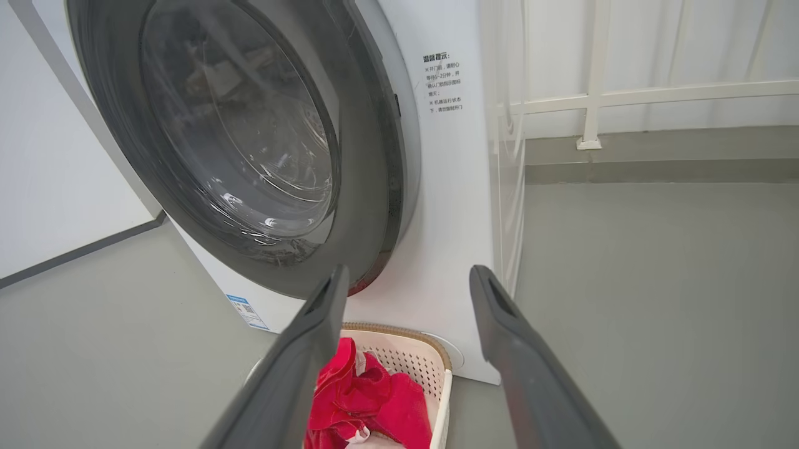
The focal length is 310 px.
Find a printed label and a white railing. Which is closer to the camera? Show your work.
Printed label: at (442, 67), depth ≈ 25.9 cm
White railing: at (592, 100), depth ≈ 95.8 cm
Compare the depths: 25.9 < 95.8
Closer to the camera: printed label
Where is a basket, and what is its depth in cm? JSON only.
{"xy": [412, 354], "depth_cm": 48.3}
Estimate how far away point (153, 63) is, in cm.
38.2
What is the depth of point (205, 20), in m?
0.341
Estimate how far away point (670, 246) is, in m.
0.688
